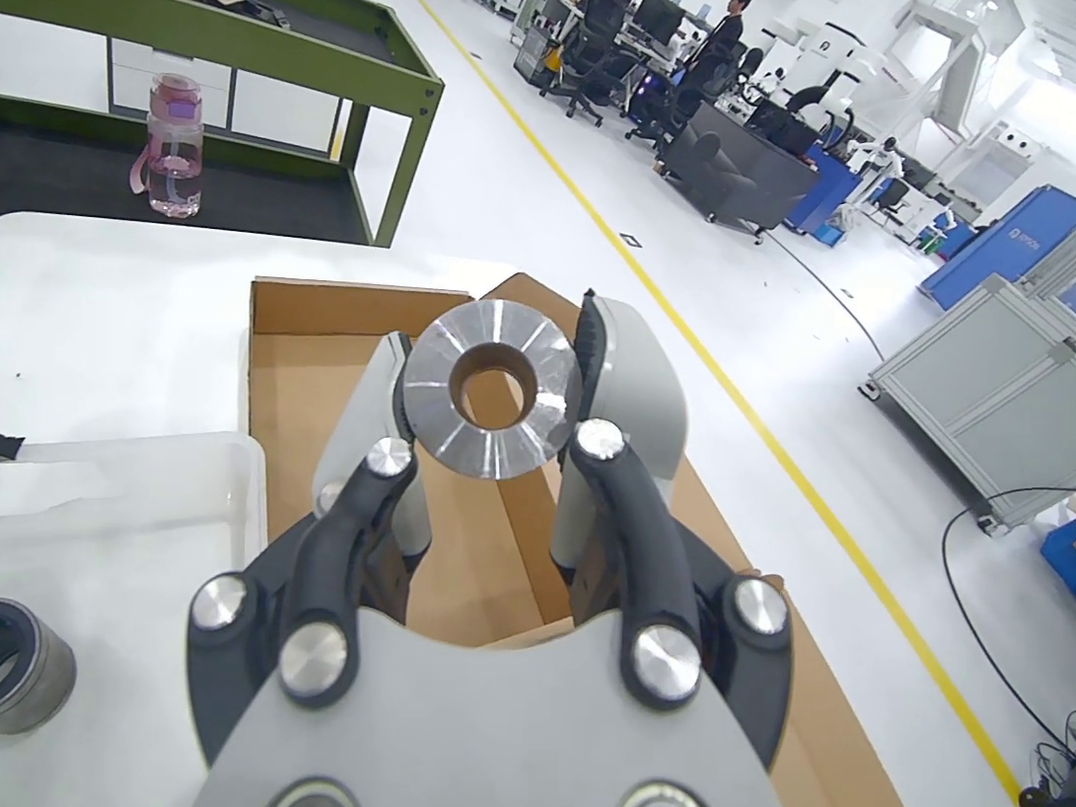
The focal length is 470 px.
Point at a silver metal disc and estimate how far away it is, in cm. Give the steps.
Position in the image: (472, 338)
Edge pixels: (491, 300), (491, 478)
Apparent span = 478 − 300 = 178 px
Real span ≈ 4.3 cm
Depth = focal length × real span ÷ apparent span = 470 × 4.3 ÷ 178 = 11.4 cm
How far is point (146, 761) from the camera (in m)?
0.236
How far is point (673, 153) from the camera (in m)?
3.674
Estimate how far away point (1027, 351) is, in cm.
200.7
